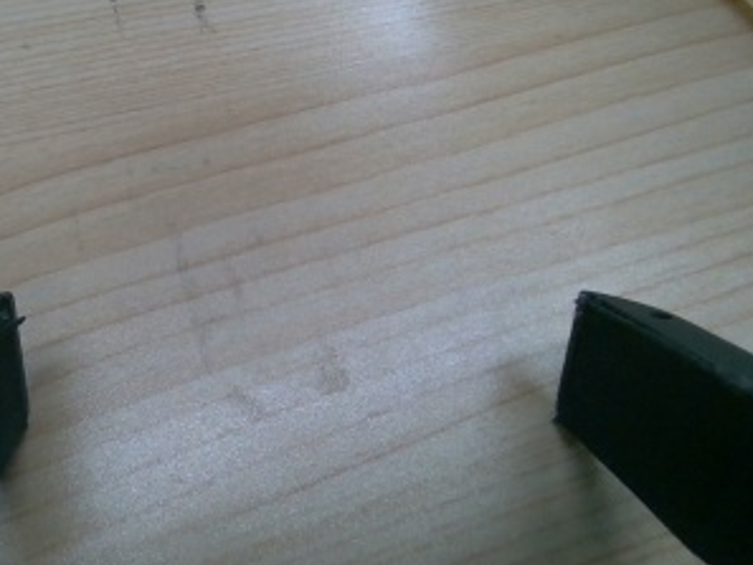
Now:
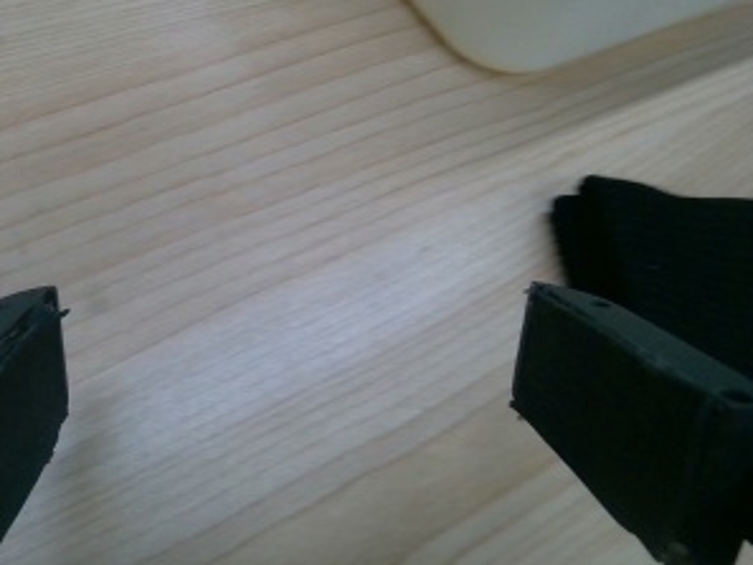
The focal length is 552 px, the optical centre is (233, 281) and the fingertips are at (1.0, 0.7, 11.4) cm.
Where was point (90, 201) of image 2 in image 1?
[322, 234]
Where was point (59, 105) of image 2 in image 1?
[282, 108]
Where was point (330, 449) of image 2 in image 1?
out of view
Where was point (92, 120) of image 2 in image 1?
[323, 130]
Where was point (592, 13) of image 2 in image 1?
out of view
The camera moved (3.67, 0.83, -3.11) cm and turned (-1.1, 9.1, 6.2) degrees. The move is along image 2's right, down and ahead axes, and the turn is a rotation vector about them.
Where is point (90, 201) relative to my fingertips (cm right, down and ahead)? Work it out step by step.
Same point in image 1: (322, 234)
Lens distortion: small
Corrected for the turn = (322, 234) rotated by (1.1, -9.1, -6.2) degrees = (228, 219)
Shift in x = 228 - 90 = 138 px
Pixels from centre = 228 - 233 = -5 px
Depth = (focal length * move right - pixels from centre * move ahead) / shift = (552 * 3.67 - (-5) * (-3.11)) / 138 = (2025.84 - 15.55) / 138 = 2010.29 / 138 = 14.6 cm
Right of the camera = (x - centre x) * depth / focal length = (90 - 233) * 14.6 / 552 = -3.8 cm
Down from the camera = (y - centre y) * depth / focal length = (201 - 281) * 14.6 / 552 = -2.1 cm
Offset = (right, down, depth) - fingertips = (-3.8, -2.1, 14.6) - (1.0, 0.7, 11.4) = (-4.8, -2.8, 3.2) cm
Would the fingertips close on that exact spot? no
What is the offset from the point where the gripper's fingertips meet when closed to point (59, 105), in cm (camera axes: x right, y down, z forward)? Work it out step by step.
Same point in image 1: (282, 108)
Lens distortion: small
Corrected for the turn = (282, 108) rotated by (1.1, -9.1, -6.2) degrees = (175, 97)
Shift in x = 175 - 59 = 116 px
Pixels from centre = 175 - 233 = -58 px
Depth = (focal length * move right - pixels from centre * move ahead) / shift = (552 * 3.67 - (-58) * (-3.11)) / 116 = (2025.84 - 180.38) / 116 = 1845.46 / 116 = 15.9 cm
Right of the camera = (x - centre x) * depth / focal length = (59 - 233) * 15.9 / 552 = -5.0 cm
Down from the camera = (y - centre y) * depth / focal length = (105 - 281) * 15.9 / 552 = -5.1 cm
Offset = (right, down, depth) - fingertips = (-5.0, -5.1, 15.9) - (1.0, 0.7, 11.4) = (-6.0, -5.8, 4.5) cm
Would the fingertips close on that exact spot? no
